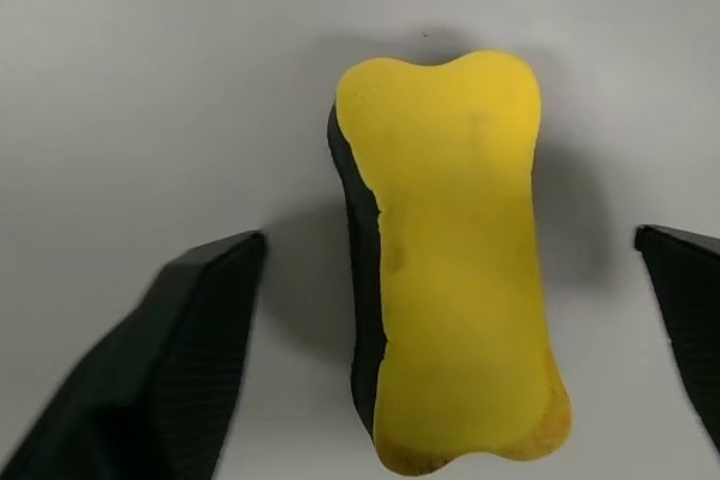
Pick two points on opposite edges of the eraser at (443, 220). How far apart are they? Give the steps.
Physical span ≈ 6.3 cm
Edges: (428, 66), (466, 453)
Span in the image = √((466 − 428)² + (453 − 66)²) = 389 px
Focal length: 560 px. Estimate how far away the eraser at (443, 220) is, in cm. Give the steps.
Distance from the camera = focal length × physical span ÷ span in the image = 560 × 6.3 ÷ 389 = 9.1 cm
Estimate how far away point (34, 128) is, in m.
0.099
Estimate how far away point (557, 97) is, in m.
0.112
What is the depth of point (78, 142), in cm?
10.0
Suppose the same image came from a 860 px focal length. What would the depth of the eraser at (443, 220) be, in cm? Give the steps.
Distance from the camera = focal length × physical span ÷ span in the image = 860 × 6.3 ÷ 389 = 13.9 cm
